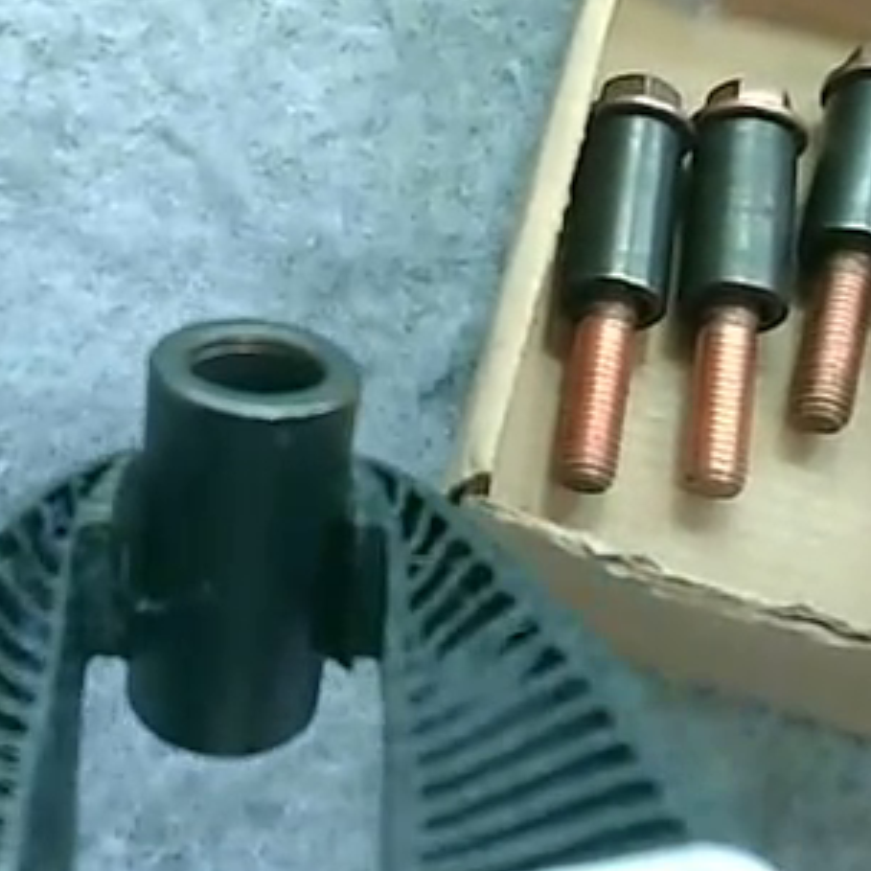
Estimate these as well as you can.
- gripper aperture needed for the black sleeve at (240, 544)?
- Approximately 0.022 meters
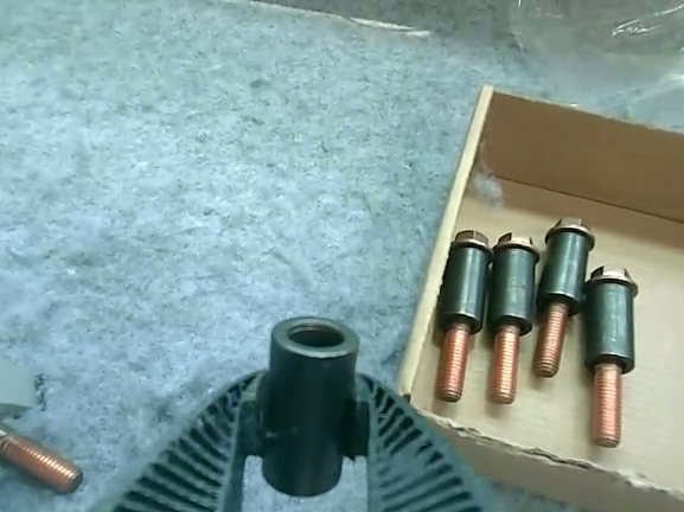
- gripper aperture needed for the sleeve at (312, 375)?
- Approximately 0.021 meters
